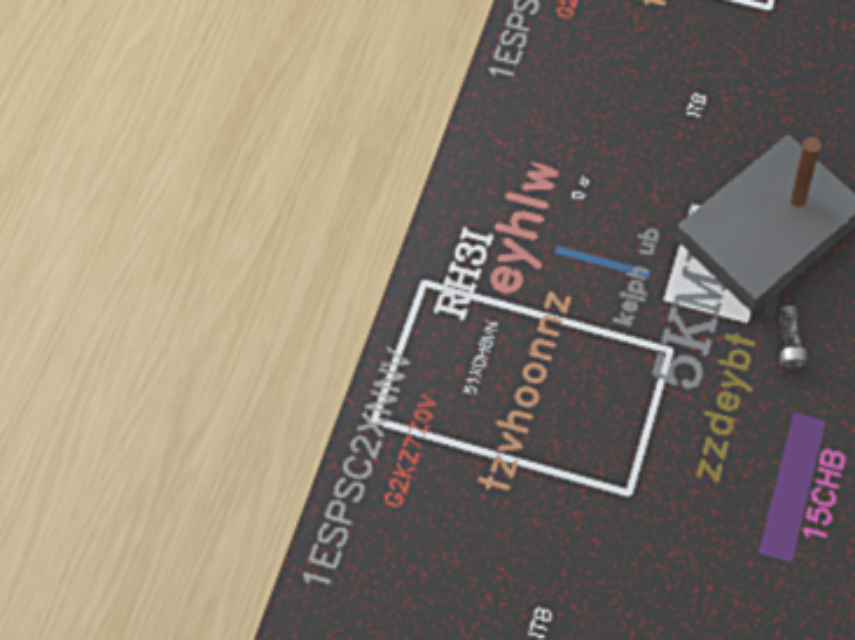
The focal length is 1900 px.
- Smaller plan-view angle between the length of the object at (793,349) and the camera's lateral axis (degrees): 89
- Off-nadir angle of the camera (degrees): 24
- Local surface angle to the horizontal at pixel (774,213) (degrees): 0
